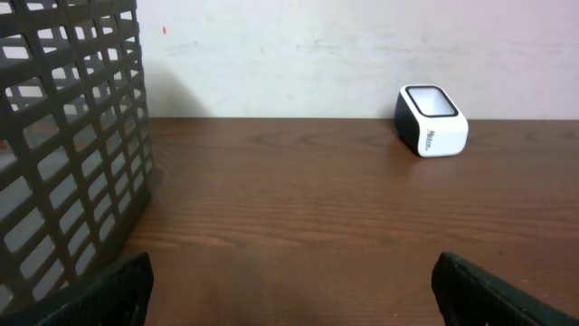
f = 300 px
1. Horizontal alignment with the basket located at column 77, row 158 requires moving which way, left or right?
left
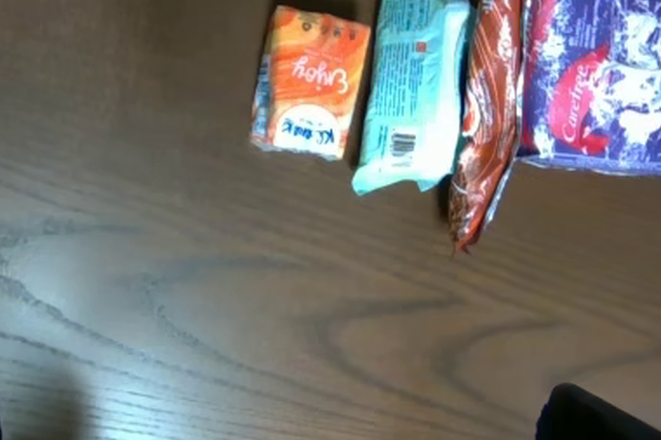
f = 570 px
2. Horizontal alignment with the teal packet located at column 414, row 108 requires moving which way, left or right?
right
